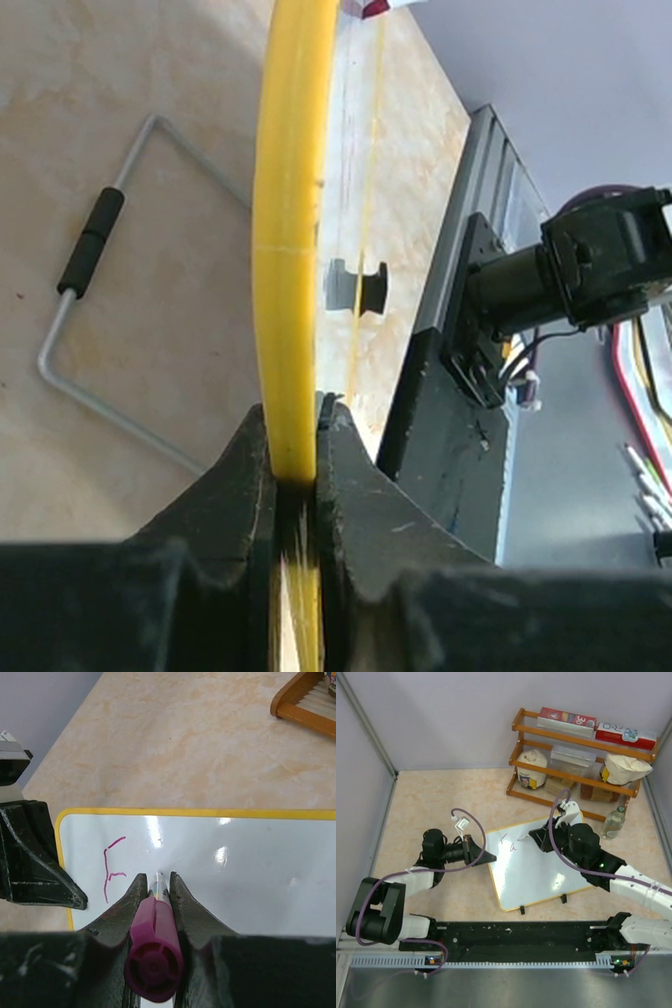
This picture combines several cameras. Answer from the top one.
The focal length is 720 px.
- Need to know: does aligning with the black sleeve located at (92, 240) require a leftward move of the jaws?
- Yes.
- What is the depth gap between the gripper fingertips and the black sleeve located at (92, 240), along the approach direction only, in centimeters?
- 12.8 cm.
